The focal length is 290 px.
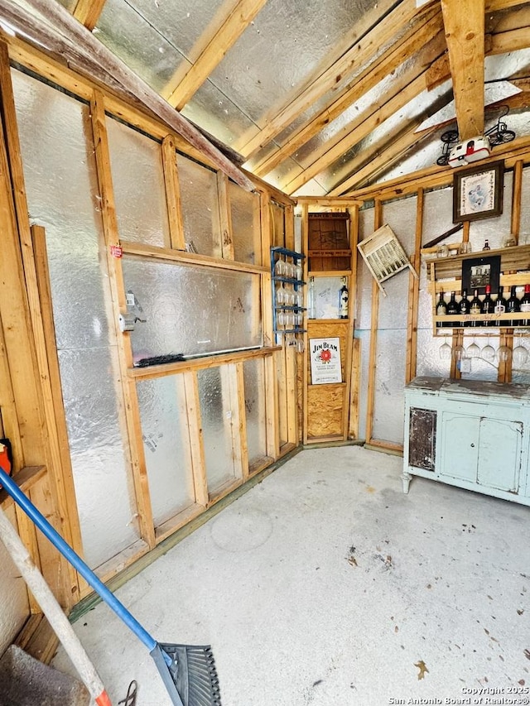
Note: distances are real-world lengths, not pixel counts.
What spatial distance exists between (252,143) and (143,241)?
1.24 metres

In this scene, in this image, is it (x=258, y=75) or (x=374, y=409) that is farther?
(x=374, y=409)

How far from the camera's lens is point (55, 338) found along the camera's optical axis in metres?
1.48

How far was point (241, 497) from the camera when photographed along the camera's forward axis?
2525 millimetres

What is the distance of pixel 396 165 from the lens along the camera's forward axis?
308 cm

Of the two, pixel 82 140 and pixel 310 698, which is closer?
pixel 310 698

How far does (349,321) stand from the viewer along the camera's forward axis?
333 centimetres

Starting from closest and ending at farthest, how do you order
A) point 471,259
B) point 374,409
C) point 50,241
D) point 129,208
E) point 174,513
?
1. point 50,241
2. point 129,208
3. point 174,513
4. point 471,259
5. point 374,409

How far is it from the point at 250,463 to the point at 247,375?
2.88 ft

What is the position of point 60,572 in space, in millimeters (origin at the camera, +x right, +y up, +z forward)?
(-1044, -1122, 1488)

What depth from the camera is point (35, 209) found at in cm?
143

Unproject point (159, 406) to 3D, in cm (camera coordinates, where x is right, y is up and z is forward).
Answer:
(-73, -37, 201)

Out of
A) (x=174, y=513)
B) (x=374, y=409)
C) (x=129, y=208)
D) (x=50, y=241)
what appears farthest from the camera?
(x=374, y=409)

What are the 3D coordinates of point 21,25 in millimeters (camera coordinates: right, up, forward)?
(-959, 1290, 1145)

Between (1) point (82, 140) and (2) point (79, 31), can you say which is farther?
(1) point (82, 140)

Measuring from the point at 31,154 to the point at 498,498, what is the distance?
12.6ft

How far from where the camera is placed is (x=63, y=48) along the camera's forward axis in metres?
1.29

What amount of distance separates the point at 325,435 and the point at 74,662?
2.87 meters

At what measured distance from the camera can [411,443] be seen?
2451 millimetres

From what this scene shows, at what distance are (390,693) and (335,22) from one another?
334cm

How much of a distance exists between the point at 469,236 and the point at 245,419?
2673 mm

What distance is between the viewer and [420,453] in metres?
2.42

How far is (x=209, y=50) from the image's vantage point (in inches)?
63.2
